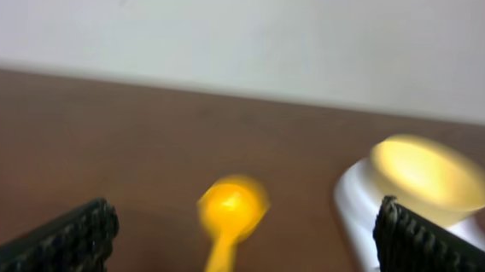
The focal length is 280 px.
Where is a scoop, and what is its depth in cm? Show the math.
Pixel: (232, 205)
Opposite edges: (198, 207), (247, 236)
Span in pixels = √((247 − 198)² + (236 − 207)²) = 57 px
Physical span ≈ 6.5 cm
Distance from the camera = focal length × physical span ÷ span in pixels = 280 × 6.5 ÷ 57 = 31.9 cm
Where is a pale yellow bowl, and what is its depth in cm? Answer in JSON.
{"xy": [441, 186], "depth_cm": 33.6}
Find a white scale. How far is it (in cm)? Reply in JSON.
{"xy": [358, 195], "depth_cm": 32.5}
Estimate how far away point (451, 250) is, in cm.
6.5
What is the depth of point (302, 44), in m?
0.581
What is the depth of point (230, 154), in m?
0.419
